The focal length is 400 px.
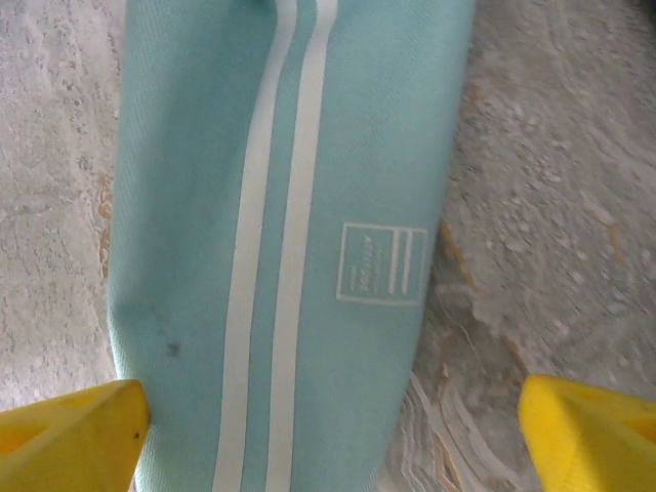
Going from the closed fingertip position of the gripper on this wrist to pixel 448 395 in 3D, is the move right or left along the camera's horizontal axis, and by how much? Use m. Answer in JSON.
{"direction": "right", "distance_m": 0.042}

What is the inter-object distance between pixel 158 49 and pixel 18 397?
6.54 inches

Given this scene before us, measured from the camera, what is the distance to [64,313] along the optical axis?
0.568 feet

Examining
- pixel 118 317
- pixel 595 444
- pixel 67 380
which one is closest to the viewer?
pixel 595 444

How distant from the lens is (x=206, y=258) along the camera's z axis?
4.40 inches

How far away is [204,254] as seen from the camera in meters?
0.112

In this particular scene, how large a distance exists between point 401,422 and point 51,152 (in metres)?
0.188

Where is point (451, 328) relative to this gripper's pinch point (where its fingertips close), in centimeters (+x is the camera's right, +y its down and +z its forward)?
(4.3, -0.6, 5.0)

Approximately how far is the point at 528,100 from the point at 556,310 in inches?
2.93

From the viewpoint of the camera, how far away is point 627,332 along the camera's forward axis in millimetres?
133

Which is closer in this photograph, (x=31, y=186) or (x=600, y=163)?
(x=600, y=163)

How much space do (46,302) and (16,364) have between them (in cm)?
3.1

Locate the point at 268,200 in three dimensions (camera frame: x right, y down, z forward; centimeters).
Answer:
(-1.8, -1.3, 11.6)

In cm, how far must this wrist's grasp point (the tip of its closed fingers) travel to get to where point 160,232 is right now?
6.2

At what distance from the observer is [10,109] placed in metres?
0.183

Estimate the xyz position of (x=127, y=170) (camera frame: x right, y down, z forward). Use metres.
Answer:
(-0.053, -0.020, 0.105)

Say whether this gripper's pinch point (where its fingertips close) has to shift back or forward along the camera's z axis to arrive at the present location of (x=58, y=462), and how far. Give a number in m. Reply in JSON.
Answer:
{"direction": "back", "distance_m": 0.028}

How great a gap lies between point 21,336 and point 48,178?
7.1cm

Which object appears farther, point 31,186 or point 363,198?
point 31,186

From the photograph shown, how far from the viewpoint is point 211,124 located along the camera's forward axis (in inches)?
4.44

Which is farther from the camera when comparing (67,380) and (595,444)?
(67,380)

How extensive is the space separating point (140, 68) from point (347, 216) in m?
0.068

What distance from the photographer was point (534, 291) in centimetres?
13.9

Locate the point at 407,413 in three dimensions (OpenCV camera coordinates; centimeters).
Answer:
(2.8, 6.1, 14.6)

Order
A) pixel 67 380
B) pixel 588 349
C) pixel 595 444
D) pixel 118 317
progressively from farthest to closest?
pixel 67 380, pixel 588 349, pixel 118 317, pixel 595 444

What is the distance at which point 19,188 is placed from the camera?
0.590 feet

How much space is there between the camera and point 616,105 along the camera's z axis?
136mm
